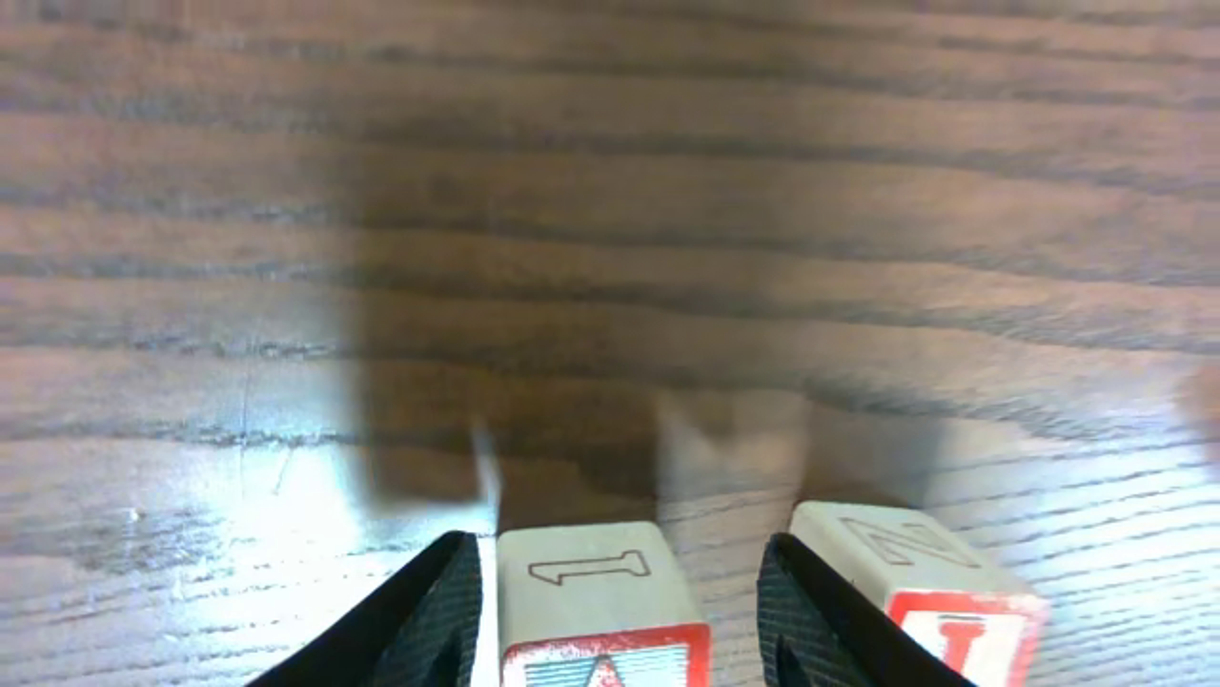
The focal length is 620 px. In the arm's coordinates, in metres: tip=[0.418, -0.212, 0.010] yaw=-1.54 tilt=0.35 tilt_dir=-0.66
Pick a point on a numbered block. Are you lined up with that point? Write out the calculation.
Numbered block: pixel (603, 626)
Spot straight below the gripper: (609, 563)
Offset right in the picture ≈ -0.003 m
Offset up in the picture ≈ -0.003 m
Picture right, in the arm's axes = (cos(yaw), sin(yaw)) = (cos(-1.54), sin(-1.54)) = (0.031, -1.000)
Picture up, in the arm's axes = (-sin(yaw), cos(yaw)) = (1.000, 0.031)
Move = offset right × picture right + offset up × picture up = -0.003 × (0.031, -1.000) + (-0.003) × (1.000, 0.031) = (-0.003, 0.003) m
Goal = tip + move = (0.418, -0.212) + (-0.003, 0.003) = (0.415, -0.209) m
Length of the move = √((-0.003)² + 0.003²) = 0.004 m
Lined up (within 0.02 m)? 0.004 < 0.02, so yes
